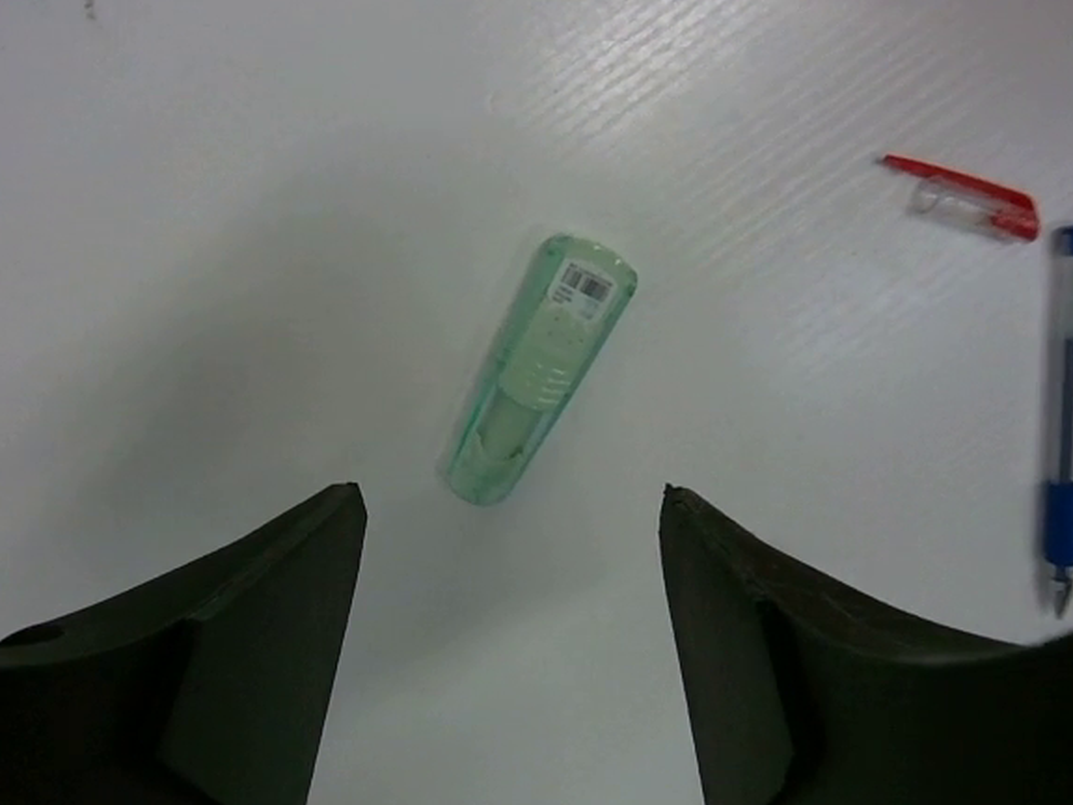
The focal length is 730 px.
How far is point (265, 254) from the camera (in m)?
0.203
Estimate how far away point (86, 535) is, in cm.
22.9
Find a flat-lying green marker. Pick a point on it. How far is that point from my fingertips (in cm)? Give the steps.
Where the fingertips would meet: at (504, 503), depth: about 14.9 cm
Flat-lying green marker: at (541, 366), depth: about 20.6 cm
Ahead = object depth - fingertip depth = 20.6 - 14.9 = 5.7 cm
Right of the fingertips: about 0.8 cm
Down from the fingertips: about -3.2 cm
Distance = sqrt(ahead^2 + right^2 + down^2) = sqrt(5.7^2 + 0.8^2 + (-3.2)^2) = 6.6 cm
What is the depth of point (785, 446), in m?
0.232
